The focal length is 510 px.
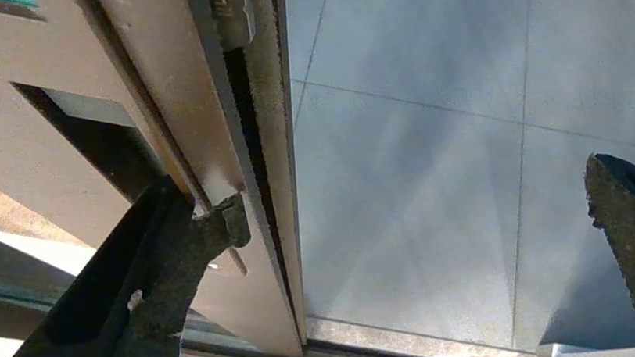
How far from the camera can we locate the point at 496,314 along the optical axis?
1.147 m

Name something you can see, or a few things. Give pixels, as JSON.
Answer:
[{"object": "glass balcony door", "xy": [94, 67]}]

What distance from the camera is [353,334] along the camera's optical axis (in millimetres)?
1146

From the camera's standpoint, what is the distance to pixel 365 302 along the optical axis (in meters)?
1.167

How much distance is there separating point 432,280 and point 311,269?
28.8 cm

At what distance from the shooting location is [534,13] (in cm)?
136.6

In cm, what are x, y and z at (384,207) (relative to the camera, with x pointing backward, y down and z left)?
(-122.7, 7.2, -16.6)

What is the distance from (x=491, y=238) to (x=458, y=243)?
83mm

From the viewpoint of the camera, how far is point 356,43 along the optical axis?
1353 millimetres

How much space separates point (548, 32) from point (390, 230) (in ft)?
2.345

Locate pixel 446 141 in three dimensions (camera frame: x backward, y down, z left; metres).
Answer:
(-1.268, -0.093, -0.330)

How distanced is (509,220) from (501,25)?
0.547m

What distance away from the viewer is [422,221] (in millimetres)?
1213

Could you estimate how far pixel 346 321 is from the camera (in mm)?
1156

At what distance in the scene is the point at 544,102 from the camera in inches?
50.82
